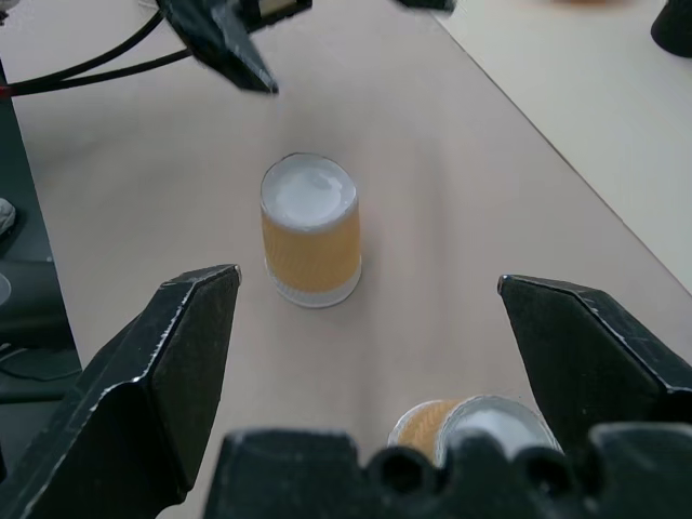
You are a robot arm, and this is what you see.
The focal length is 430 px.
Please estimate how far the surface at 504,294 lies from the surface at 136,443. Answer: Approximately 8.3 centimetres.
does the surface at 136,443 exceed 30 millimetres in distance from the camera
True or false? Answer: true
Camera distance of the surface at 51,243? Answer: I'd estimate 28.5 centimetres.
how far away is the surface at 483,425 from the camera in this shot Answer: It's roughly 17.9 centimetres from the lens.
